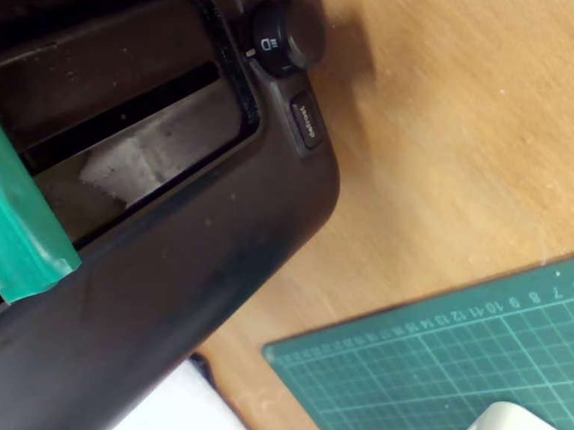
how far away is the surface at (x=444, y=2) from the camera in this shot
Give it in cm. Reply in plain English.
From the lens, the surface at (x=444, y=2) is about 28.2 cm away.
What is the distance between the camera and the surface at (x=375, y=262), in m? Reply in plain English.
The camera sees the surface at (x=375, y=262) at a depth of 0.403 m.
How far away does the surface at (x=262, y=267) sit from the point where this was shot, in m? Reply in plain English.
Relative to the camera, the surface at (x=262, y=267) sits at a depth of 0.288 m.
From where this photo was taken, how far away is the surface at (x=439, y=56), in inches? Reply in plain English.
Looking through the camera, the surface at (x=439, y=56) is about 11.7 in away.
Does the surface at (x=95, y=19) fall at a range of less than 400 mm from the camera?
Yes.
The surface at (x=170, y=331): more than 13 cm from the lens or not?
Yes.
